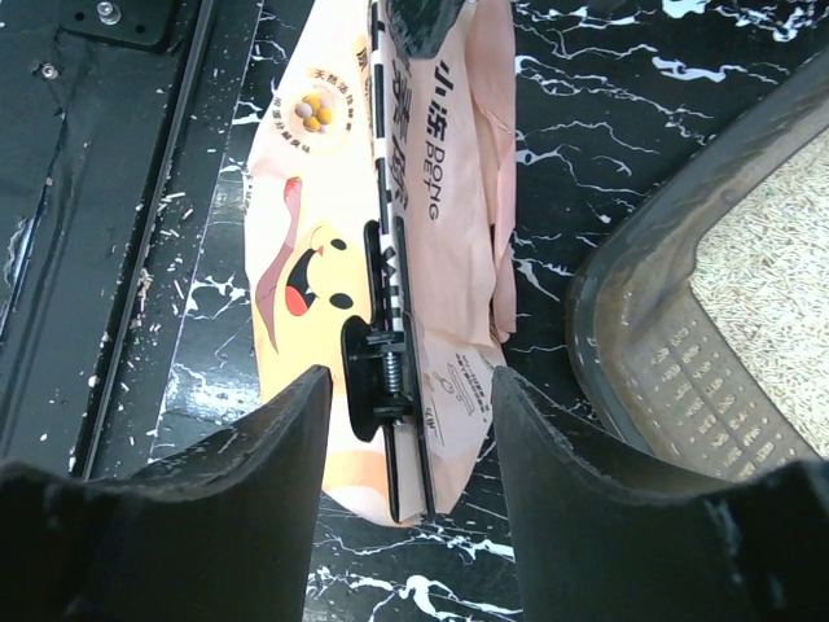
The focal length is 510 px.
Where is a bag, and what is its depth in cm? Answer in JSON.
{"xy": [360, 145], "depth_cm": 21.8}
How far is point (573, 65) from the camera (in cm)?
35.2
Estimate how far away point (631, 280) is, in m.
0.243
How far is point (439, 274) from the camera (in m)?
0.221
